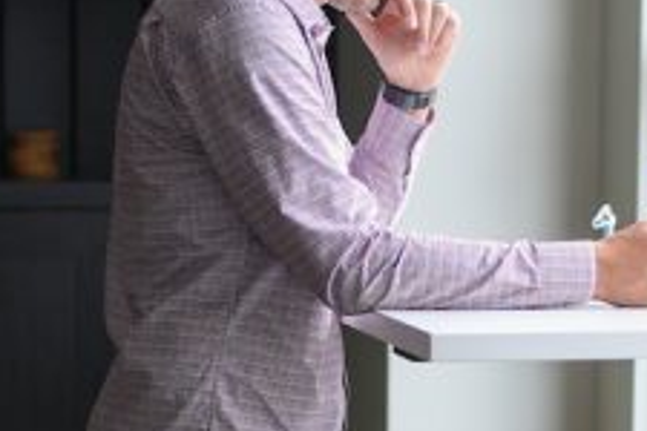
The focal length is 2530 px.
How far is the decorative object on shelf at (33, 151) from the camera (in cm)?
475.0
